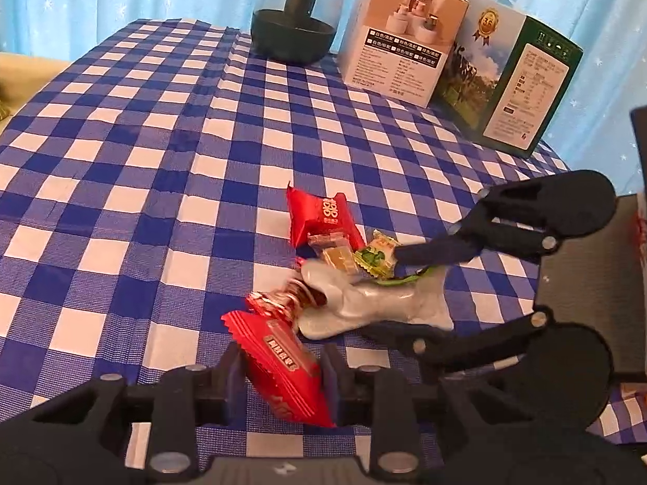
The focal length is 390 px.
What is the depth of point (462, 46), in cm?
46.7
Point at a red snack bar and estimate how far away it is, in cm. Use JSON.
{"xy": [284, 374], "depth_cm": 13.3}
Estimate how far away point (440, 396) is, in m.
0.09
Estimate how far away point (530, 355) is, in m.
0.14
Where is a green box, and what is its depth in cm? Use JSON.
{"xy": [508, 74], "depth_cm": 39.6}
